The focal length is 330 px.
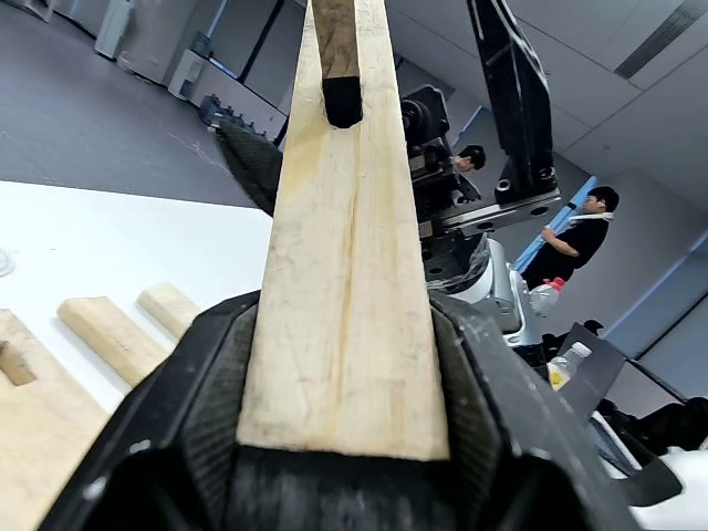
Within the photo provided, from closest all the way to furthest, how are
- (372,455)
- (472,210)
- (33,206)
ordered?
(372,455) → (472,210) → (33,206)

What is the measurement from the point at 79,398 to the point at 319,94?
0.253m

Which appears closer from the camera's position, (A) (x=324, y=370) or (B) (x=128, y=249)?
(A) (x=324, y=370)

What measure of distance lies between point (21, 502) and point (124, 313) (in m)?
0.182

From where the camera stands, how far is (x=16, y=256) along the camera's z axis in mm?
326

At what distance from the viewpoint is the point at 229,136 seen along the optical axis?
10.8cm

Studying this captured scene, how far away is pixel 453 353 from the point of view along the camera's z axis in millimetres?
68

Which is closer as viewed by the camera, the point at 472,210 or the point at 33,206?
the point at 472,210

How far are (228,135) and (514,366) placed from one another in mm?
105

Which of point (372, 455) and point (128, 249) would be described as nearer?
point (372, 455)

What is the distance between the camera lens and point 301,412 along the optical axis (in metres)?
0.065

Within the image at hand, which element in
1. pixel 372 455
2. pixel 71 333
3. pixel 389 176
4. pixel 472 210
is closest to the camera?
pixel 372 455

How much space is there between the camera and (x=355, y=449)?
6.2 cm

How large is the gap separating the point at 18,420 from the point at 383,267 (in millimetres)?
250

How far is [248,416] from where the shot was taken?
0.214 feet

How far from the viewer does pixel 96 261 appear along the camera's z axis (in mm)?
386

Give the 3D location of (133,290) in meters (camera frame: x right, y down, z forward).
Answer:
(-0.253, 0.008, 0.383)

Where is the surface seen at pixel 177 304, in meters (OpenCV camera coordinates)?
(-0.197, 0.023, 0.372)

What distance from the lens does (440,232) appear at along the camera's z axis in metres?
0.174

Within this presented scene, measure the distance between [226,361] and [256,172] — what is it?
0.252 feet

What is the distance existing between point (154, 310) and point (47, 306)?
0.087 metres

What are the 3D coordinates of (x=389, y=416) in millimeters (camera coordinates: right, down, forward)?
(7, 26, 65)

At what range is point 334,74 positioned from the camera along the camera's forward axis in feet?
0.339
